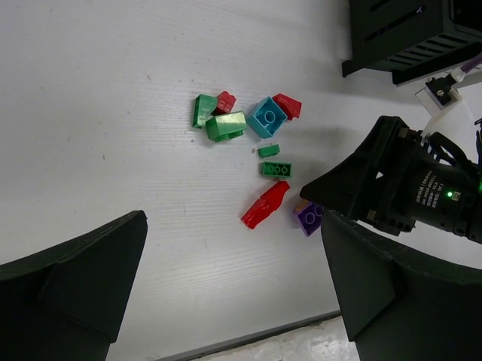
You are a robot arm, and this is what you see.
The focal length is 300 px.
the green lego at (x=224, y=127) longest visible dimension: 4.1 centimetres.
the green lego at (x=224, y=127) width (real): 2.4 centimetres.
the green lego at (x=224, y=127) depth (from camera): 28.6 centimetres.
